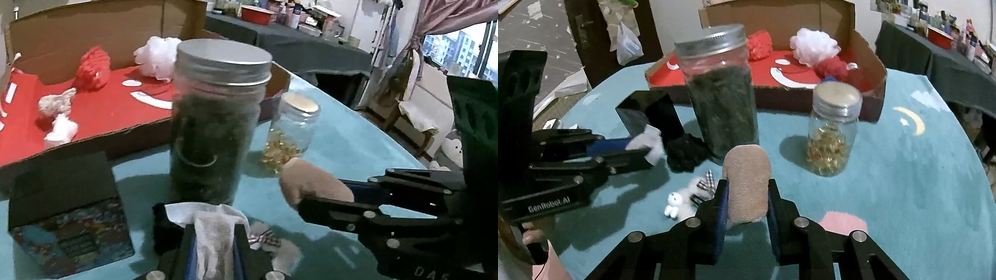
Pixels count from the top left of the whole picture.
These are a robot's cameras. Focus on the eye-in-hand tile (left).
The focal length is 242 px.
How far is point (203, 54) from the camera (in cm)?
11.5
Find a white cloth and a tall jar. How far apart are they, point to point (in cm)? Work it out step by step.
White cloth: at (213, 244), depth ≈ 11.3 cm
Tall jar: at (213, 118), depth ≈ 13.3 cm
Difference in the image plane ≈ 6.5 cm
Depth difference = 13.3 - 11.3 = 2.0 cm
Straight-line distance = sqrt(difference in the image plane^2 + depth difference^2) = sqrt(6.5^2 + 2.0^2) = 6.8 cm
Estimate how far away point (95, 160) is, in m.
0.131
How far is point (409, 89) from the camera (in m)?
1.552
